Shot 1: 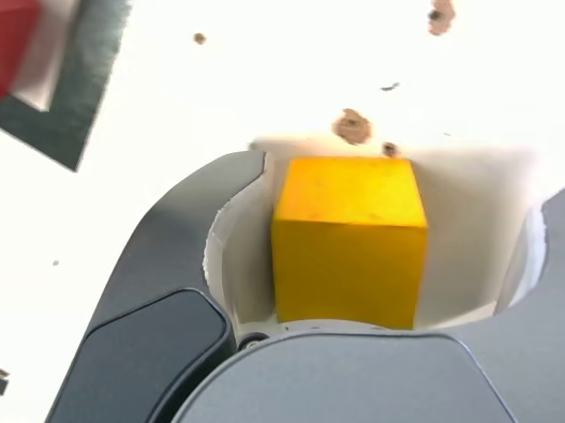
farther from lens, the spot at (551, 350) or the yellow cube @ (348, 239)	the yellow cube @ (348, 239)
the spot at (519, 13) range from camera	112 mm
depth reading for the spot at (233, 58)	129 mm
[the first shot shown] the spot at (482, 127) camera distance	129 mm
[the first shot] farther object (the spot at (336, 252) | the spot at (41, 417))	the spot at (41, 417)
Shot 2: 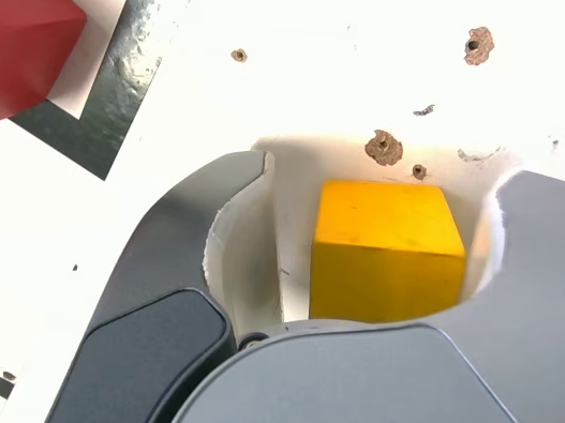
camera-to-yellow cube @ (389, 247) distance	109 mm
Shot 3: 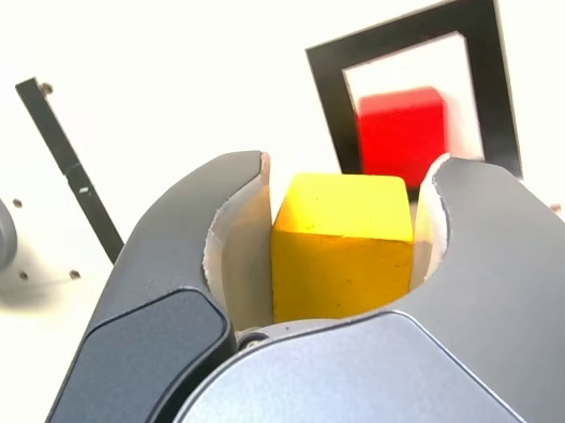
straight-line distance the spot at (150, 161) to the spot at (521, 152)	225 mm
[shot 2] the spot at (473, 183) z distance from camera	140 mm
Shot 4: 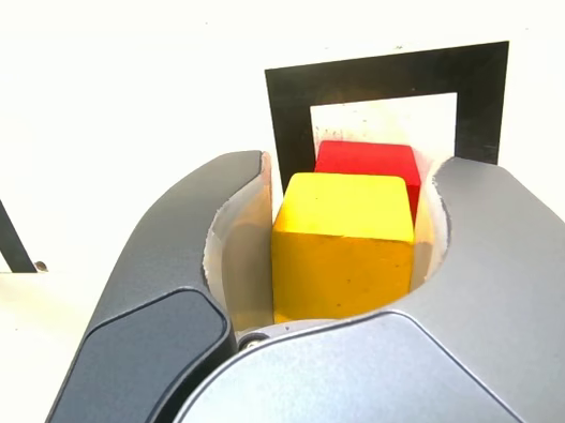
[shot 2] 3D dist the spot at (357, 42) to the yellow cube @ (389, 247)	62 mm
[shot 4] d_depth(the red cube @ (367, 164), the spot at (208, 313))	100 mm
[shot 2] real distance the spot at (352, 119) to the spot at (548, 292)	84 mm
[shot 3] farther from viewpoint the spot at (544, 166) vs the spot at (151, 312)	the spot at (544, 166)
